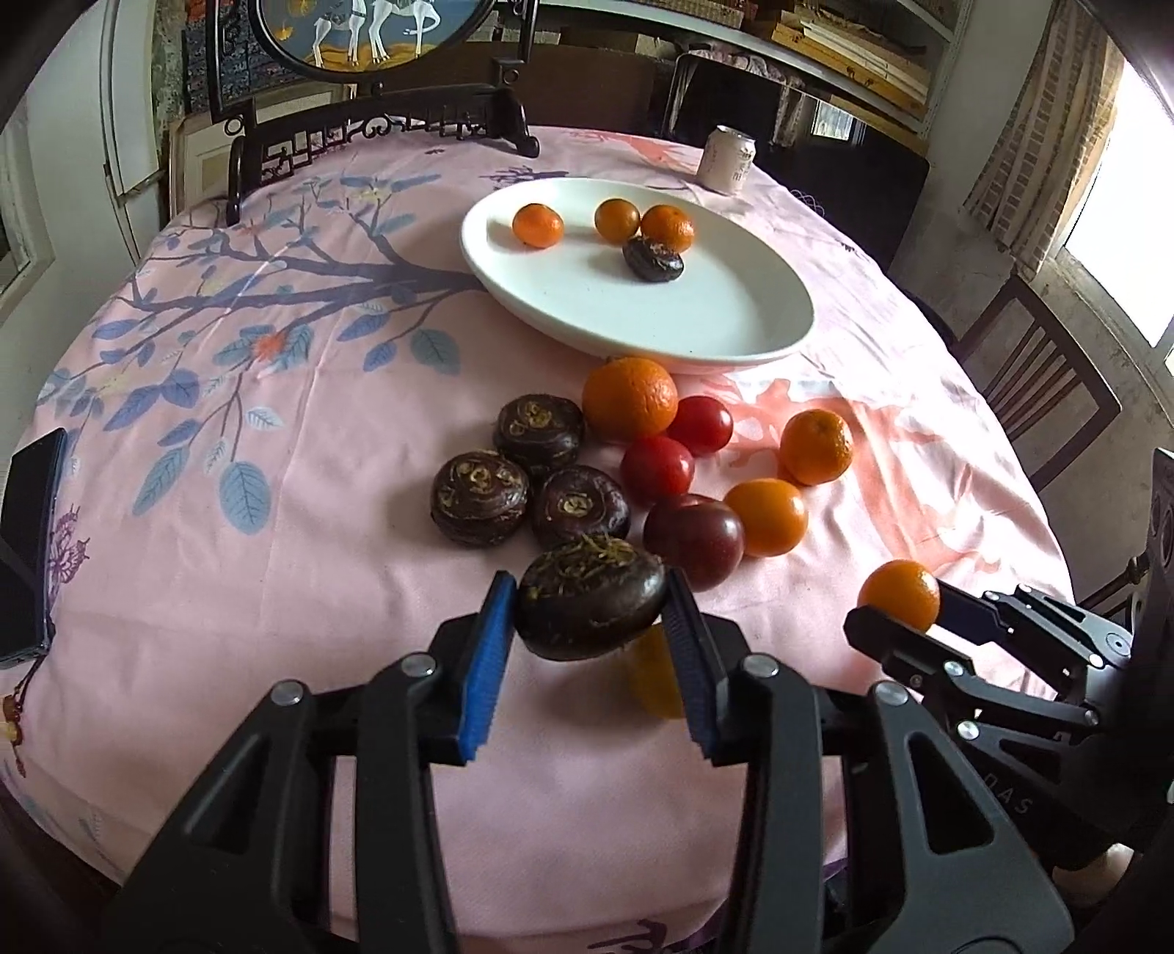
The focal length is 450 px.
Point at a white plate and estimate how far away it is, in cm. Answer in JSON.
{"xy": [734, 315], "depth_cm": 29.9}
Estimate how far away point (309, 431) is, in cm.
19.0
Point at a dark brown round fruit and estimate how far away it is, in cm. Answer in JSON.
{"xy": [591, 607], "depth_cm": 10.6}
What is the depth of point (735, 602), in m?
0.179
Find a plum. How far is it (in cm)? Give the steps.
Position in the image: (694, 539)
Endpoints: (658, 503), (735, 569)
Size in pixels = sqrt((735 - 658)**2 + (569 - 503)**2) = 101 px
Actual size ~ 3.9 cm
Depth = focal length * actual size / size in pixels = 450 * 3.9 / 101 = 17.4 cm
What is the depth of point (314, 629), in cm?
14.0
